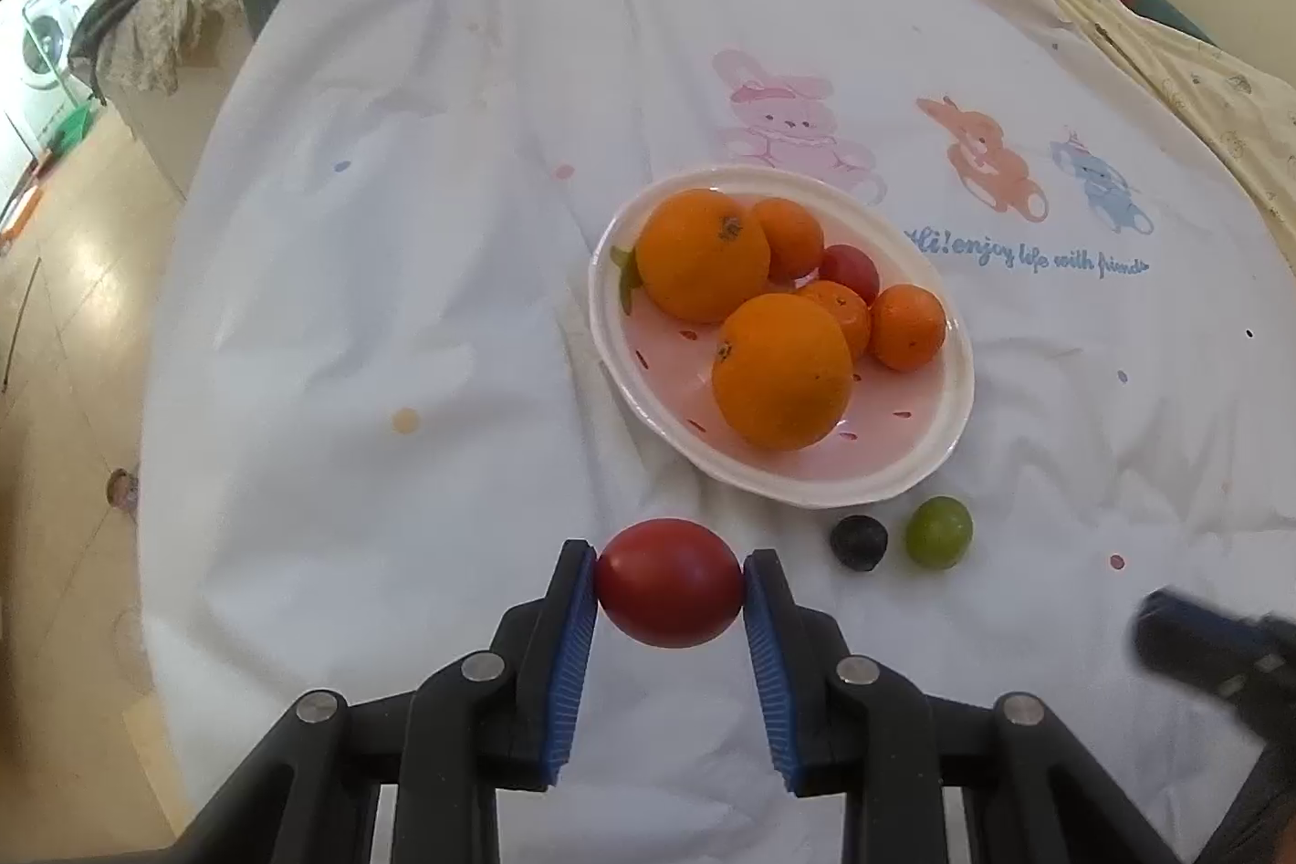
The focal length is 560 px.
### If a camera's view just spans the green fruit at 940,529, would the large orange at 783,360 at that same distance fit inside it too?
No.

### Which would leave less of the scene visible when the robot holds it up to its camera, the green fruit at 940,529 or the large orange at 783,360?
The large orange.

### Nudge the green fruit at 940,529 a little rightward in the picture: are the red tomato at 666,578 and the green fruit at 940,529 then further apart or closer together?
Further apart.

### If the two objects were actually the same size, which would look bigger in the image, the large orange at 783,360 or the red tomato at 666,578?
The red tomato.

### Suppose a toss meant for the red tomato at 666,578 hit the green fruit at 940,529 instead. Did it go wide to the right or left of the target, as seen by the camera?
Right.

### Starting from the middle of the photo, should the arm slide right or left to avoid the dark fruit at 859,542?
Left.

